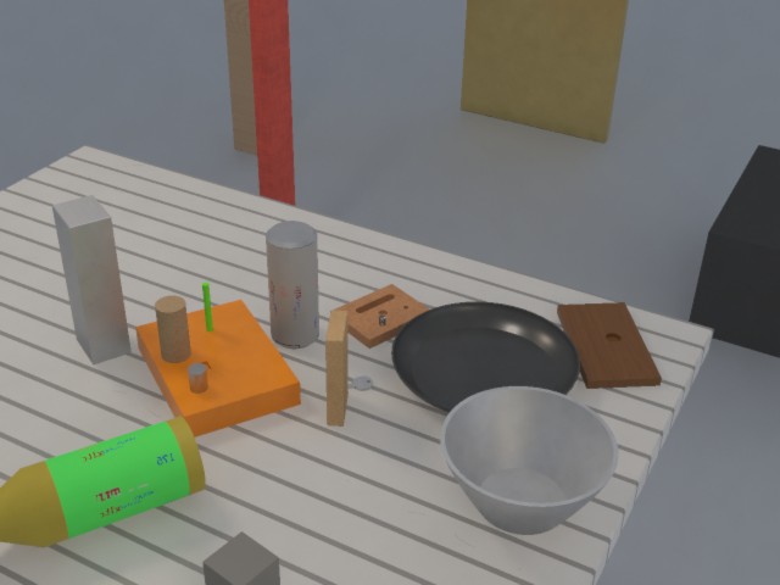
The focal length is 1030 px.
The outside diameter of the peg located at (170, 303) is 0.030 m.
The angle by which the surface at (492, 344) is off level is 0 deg.
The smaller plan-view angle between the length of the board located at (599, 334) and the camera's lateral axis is 85 deg.
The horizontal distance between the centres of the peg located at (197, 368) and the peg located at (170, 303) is 0.062 m.
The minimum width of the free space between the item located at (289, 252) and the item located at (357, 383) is 0.073 m.
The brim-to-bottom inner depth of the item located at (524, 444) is 0.068 m.
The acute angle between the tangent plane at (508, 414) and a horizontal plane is 64 deg.
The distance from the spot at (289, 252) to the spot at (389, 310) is 0.165 m.
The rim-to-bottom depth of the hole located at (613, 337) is 0.005 m.
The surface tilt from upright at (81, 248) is 0 deg.
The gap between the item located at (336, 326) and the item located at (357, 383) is 0.006 m.
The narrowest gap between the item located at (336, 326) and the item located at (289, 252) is 0.081 m.
